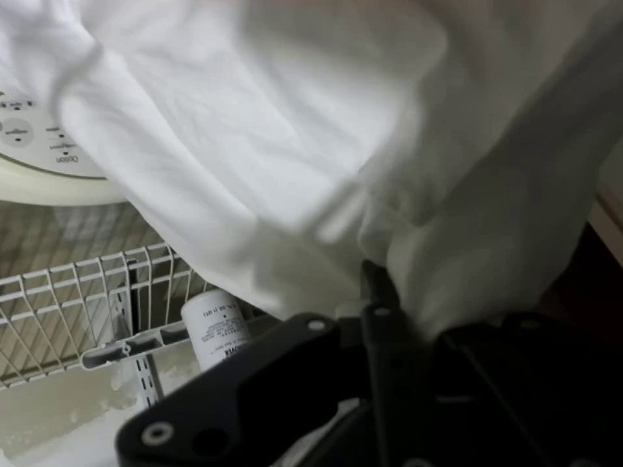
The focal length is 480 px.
1. what depth is the point at column 76, row 444 at
(1) 1506 millimeters
(2) 696 millimeters
(2) 696 millimeters
2. Estimate the distance between the camera and the point at column 501, row 313.
(1) 129 millimeters
(2) 77 millimeters
(3) 215 millimeters
(4) 358 millimeters
(1) 129 millimeters
3. Judge whether the point at column 505, row 255 lies more than 99 millimeters away from the camera.
(1) No
(2) Yes
(2) Yes
4. Could you estimate how far the point at column 428, row 141 is from the camera?
(1) 81 millimeters
(2) 50 millimeters
(3) 215 millimeters
(4) 132 millimeters
(4) 132 millimeters
5. Less than 300 millimeters between the lens and the point at column 19, row 109?
(1) Yes
(2) No
(2) No
